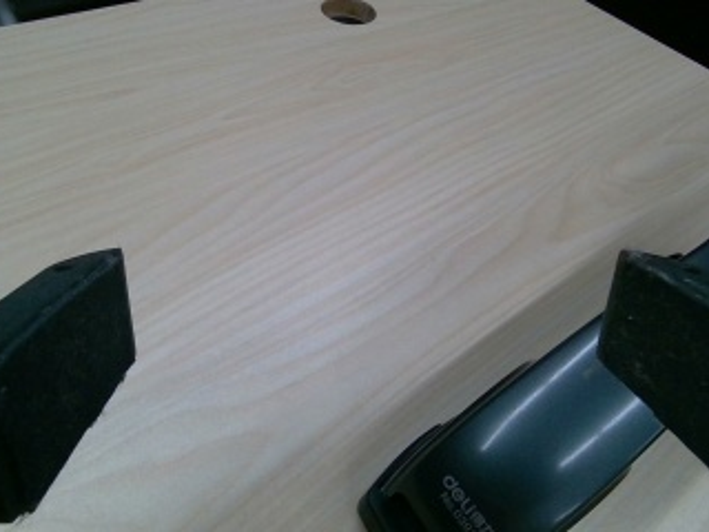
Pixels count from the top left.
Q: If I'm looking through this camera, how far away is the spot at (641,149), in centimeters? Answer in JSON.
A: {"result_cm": 36.2}
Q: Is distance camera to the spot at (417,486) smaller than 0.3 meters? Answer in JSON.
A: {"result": true}
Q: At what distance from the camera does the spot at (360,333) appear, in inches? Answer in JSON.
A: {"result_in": 9.2}
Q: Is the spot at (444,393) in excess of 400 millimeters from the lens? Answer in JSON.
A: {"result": false}
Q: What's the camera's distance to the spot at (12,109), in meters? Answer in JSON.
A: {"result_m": 0.290}
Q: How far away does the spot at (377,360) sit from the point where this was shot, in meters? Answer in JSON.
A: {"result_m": 0.227}
